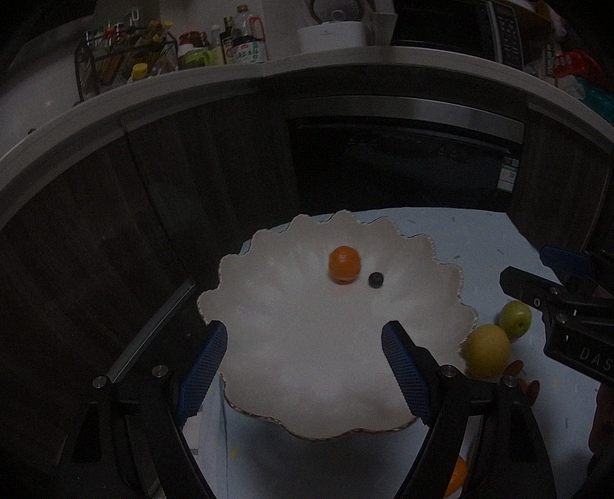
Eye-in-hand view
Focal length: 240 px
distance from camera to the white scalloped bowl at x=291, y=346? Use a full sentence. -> In this image, the depth of the white scalloped bowl at x=291, y=346 is roughly 0.251 metres.
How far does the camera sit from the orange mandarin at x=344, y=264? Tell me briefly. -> The orange mandarin at x=344, y=264 sits 0.296 metres from the camera.
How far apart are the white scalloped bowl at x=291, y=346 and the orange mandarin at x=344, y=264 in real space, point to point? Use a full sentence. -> Between the white scalloped bowl at x=291, y=346 and the orange mandarin at x=344, y=264, the distance is 0.120 metres.
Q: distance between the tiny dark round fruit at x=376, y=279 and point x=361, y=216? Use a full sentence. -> In the real scene, the tiny dark round fruit at x=376, y=279 and point x=361, y=216 are separated by 0.174 metres, point to point.
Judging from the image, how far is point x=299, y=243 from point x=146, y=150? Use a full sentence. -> The direct distance between point x=299, y=243 and point x=146, y=150 works out to 0.294 metres.
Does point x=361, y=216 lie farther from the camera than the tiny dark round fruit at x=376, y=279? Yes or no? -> Yes
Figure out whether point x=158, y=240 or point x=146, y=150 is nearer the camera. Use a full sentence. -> Out of point x=146, y=150 and point x=158, y=240, closest to the camera is point x=146, y=150.
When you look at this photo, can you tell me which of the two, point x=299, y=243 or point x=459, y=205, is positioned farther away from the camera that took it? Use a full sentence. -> In this photo, of point x=299, y=243 and point x=459, y=205, the more distant one is point x=459, y=205.
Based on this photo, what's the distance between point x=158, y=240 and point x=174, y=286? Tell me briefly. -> The Euclidean distance from point x=158, y=240 to point x=174, y=286 measures 0.102 metres.
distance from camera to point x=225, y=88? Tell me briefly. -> Measured from the camera, point x=225, y=88 is 0.384 metres away.
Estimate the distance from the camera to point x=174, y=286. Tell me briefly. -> In camera coordinates, point x=174, y=286 has a depth of 0.414 metres.
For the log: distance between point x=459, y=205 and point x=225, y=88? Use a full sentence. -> A string stretched from point x=459, y=205 to point x=225, y=88 would measure 0.603 metres.
